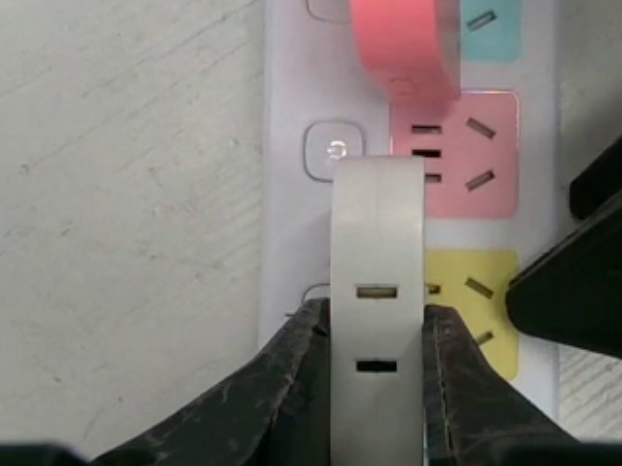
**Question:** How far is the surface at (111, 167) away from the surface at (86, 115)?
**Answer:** 17 mm or so.

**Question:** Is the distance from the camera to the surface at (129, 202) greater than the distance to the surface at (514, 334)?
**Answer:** yes

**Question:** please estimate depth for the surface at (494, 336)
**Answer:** I'd estimate 197 mm.

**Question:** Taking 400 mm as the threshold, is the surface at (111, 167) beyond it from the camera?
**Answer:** no

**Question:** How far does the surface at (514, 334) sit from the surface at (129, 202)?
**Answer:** Roughly 118 mm.

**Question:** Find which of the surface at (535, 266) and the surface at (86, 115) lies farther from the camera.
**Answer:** It would be the surface at (86, 115).

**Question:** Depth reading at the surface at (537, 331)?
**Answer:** About 182 mm.

